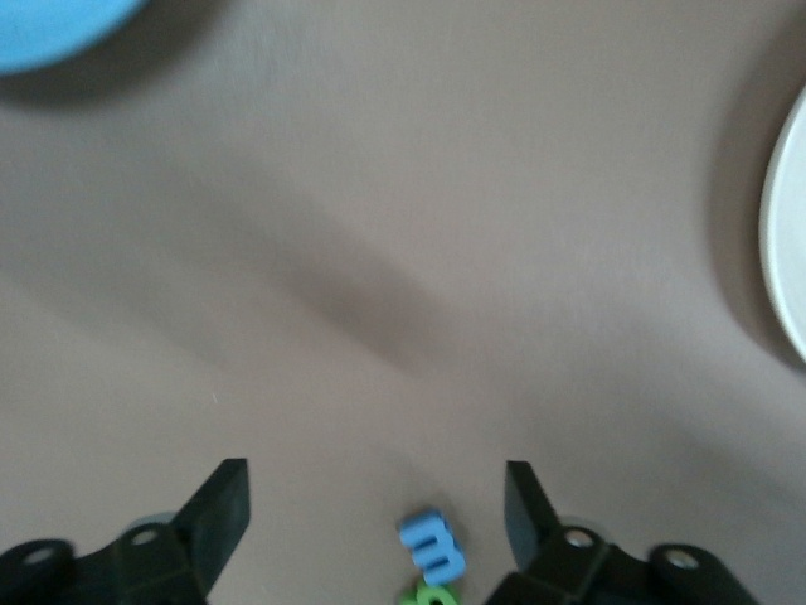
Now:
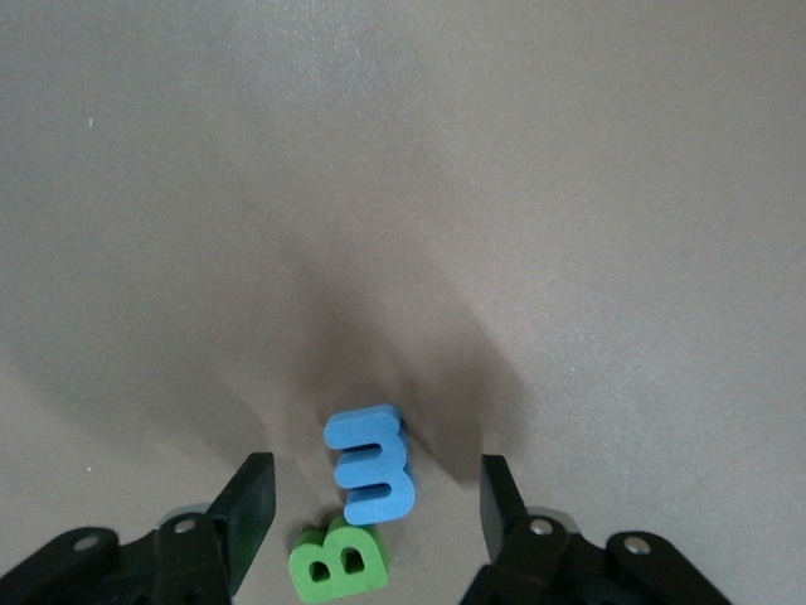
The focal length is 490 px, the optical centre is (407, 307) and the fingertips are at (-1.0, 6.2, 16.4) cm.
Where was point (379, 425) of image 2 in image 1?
[432, 528]
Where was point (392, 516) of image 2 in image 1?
[454, 577]
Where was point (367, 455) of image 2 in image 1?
[429, 546]
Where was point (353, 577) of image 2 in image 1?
out of view
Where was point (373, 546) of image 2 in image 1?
[448, 595]
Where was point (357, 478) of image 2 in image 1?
[426, 559]
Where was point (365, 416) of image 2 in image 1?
[424, 525]
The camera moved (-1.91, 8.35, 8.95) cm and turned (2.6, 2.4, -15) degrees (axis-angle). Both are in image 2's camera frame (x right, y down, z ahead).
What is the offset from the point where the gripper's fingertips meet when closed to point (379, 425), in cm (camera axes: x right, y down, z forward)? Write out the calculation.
In image 1: (432, 528)
Lens distortion: small
With the camera's turn undone = (432, 528) rotated by (-2.6, -2.4, 15) degrees = (350, 552)
Disparity in y = 552 - 425 = 127 px
Pixels from centre = 552 - 307 = 245 px
Depth = (focal length * move down - pixels from centre * move ahead) / disparity = (490 * 8.35 - 245 * 8.95) / 127 = (4091.5 - 2192.75) / 127 = 1898.75 / 127 = 15.0 cm
Right of the camera = (x - centre x) * depth / focal length = (379 - 407) * 15.0 / 490 = -0.9 cm
Down from the camera = (y - centre y) * depth / focal length = (425 - 307) * 15.0 / 490 = 3.6 cm
Offset = (right, down, depth) - fingertips = (-0.9, 3.6, 15.0) - (-1.0, 6.2, 16.4) = (0.1, -2.6, -1.4) cm
Between the fingers? no
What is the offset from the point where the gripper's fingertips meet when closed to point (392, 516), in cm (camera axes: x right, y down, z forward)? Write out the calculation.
In image 1: (454, 577)
Lens distortion: small
With the camera's turn undone = (454, 577) rotated by (-2.6, -2.4, 15) degrees = (358, 607)
Disparity in y = 607 - 516 = 91 px
Pixels from centre = 607 - 307 = 300 px
Depth = (focal length * move down - pixels from centre * move ahead) / disparity = (490 * 8.35 - 300 * 8.95) / 91 = (4091.5 - 2685) / 91 = 1406.5 / 91 = 15.5 cm
Right of the camera = (x - centre x) * depth / focal length = (392 - 407) * 15.5 / 490 = -0.5 cm
Down from the camera = (y - centre y) * depth / focal length = (516 - 307) * 15.5 / 490 = 6.6 cm
Offset = (right, down, depth) - fingertips = (-0.5, 6.6, 15.5) - (-1.0, 6.2, 16.4) = (0.5, 0.4, -0.9) cm
Between the fingers? yes
